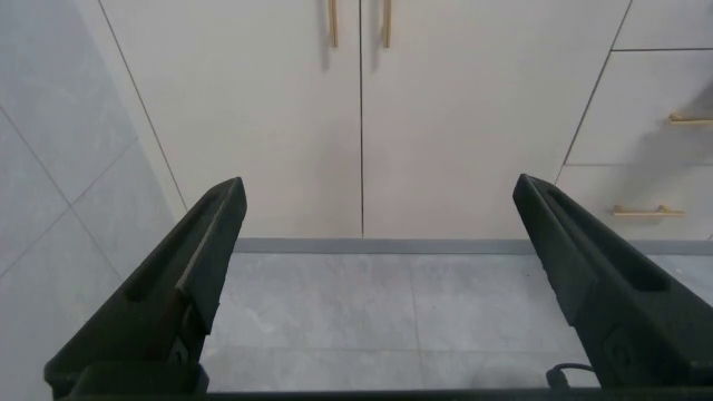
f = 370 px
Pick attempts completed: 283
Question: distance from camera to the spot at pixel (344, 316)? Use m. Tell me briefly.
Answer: Maybe 0.888 metres.

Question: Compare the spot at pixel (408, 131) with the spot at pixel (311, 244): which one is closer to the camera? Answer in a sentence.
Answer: It's the spot at pixel (408, 131).

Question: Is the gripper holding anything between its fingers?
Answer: No, the space between the fingers is empty.

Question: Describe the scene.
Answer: Two dark gripper fingers reach into view from the lower left and right. Beyond them are pale cabinets with gold-coloured handles. The floor is covered in light grey tiles.

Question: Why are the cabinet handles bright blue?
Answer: They aren't blue; the handles are gold-coloured.

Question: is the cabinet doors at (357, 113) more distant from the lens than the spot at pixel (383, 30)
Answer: yes

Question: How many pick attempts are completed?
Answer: 283 pick attempts

